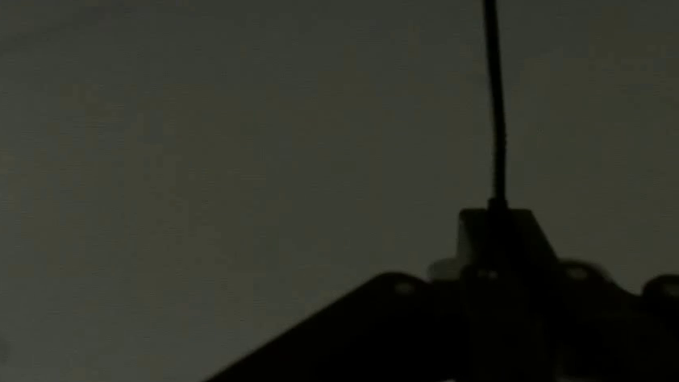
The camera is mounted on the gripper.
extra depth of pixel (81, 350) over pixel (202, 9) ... 14.3 cm.
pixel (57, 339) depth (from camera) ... 36.1 cm.
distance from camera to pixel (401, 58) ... 21.4 cm.
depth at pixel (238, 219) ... 27.7 cm.
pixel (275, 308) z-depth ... 30.7 cm.
